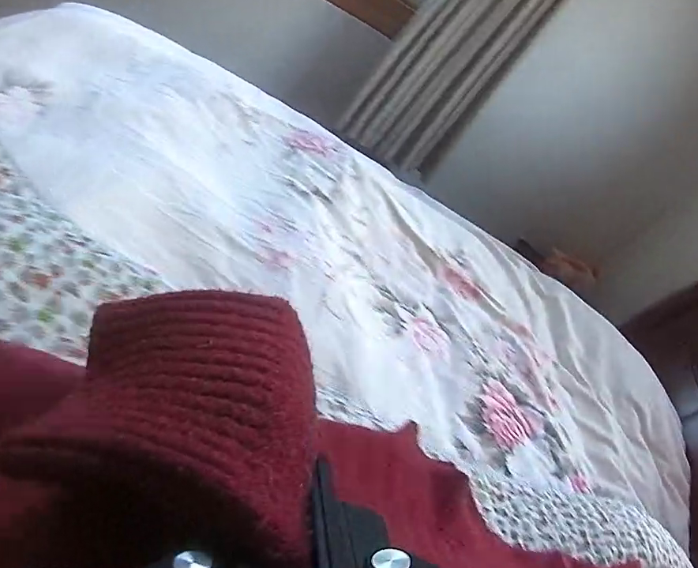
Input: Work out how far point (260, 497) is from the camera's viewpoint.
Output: 8.1cm
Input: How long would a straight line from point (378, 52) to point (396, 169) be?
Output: 42.6cm
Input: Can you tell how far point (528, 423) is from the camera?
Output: 77.3cm
